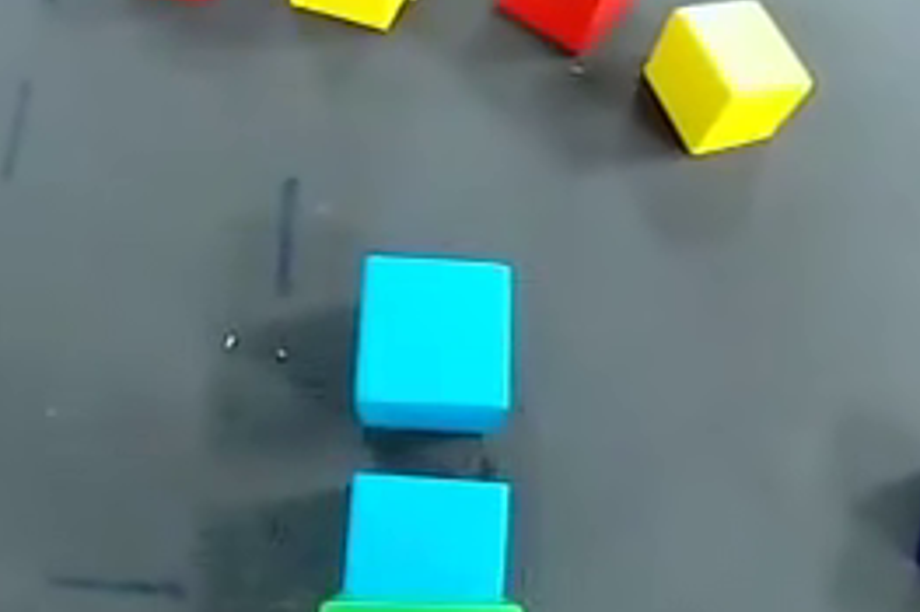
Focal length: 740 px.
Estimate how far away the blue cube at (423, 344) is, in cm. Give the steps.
True size: about 2.9 cm
Edges: (359, 342), (510, 347)
Size in the image = sqrt((510 - 359)^2 + (347 - 342)^2) = 151 px
Distance = focal length * true size / size in the image = 740 * 2.9 / 151 = 14.2 cm
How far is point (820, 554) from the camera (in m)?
0.17
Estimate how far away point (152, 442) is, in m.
0.17
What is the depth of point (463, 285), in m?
0.15
